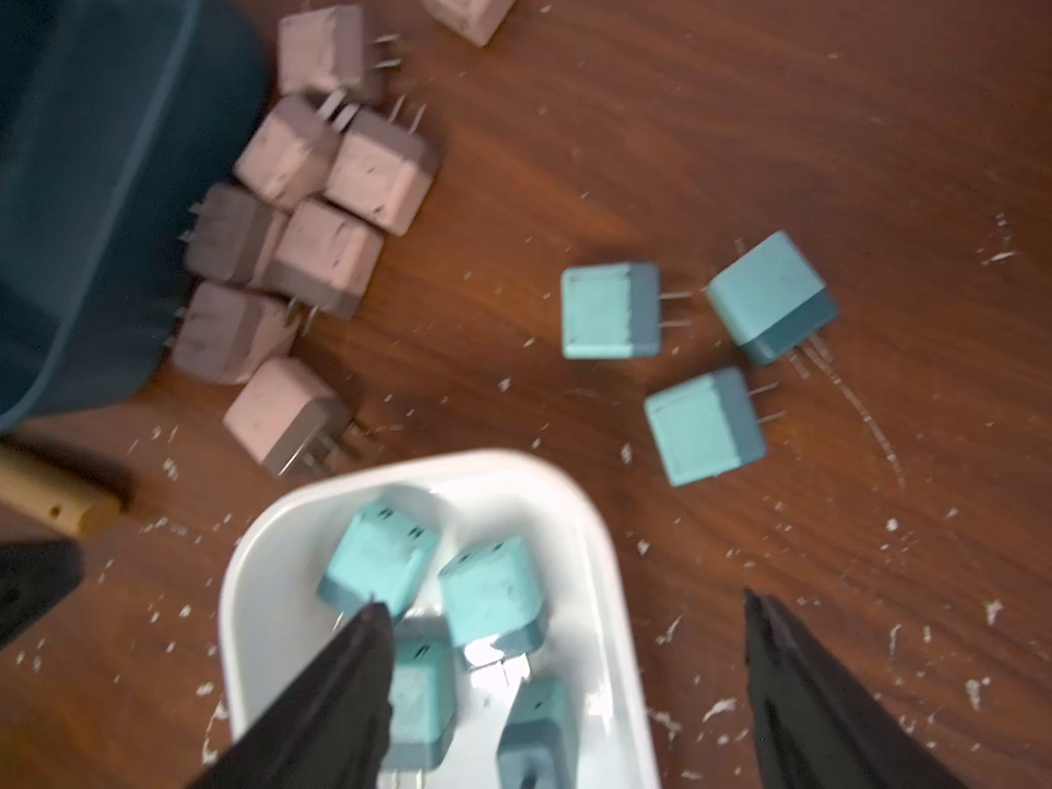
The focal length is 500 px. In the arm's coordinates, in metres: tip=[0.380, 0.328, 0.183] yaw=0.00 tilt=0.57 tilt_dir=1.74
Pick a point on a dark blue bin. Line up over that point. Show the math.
Dark blue bin: at (190, 20)
Spot straight below the gripper: (570, 515)
Error right in the image ≈ -0.166 m
Error up in the image ≈ 0.195 m
Image right, in the arm's axes = (cos(yaw), sin(yaw)) = (cos(0.00), sin(0.00)) = (1.000, 0.000)
Image up, in the arm's axes = (-sin(yaw), cos(yaw)) = (0.000, 1.000)
Move = error right × image right + error up × image up = -0.166 × (1.000, 0.000) + 0.195 × (0.000, 1.000) = (-0.166, 0.195) m
Target = tip + move = (0.380, 0.328) + (-0.166, 0.195) = (0.214, 0.523) m
Distance to move = √((-0.166)² + 0.195²) = 0.256 m
Lined up to begin with (within 0.02 m)? 0.256 ≥ 0.02, so no
